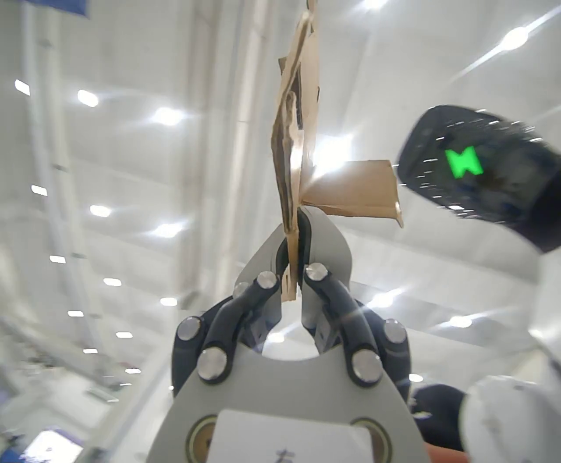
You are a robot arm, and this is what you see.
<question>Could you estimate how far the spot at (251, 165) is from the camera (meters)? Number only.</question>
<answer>3.649</answer>
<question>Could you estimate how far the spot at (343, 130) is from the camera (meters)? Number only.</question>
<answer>3.121</answer>
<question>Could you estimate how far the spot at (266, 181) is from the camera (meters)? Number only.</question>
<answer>3.745</answer>
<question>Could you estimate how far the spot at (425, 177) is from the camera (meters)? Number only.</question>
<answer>0.349</answer>
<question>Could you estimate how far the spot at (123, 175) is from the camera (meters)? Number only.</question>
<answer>3.577</answer>
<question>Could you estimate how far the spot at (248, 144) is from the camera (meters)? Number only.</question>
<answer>3.305</answer>
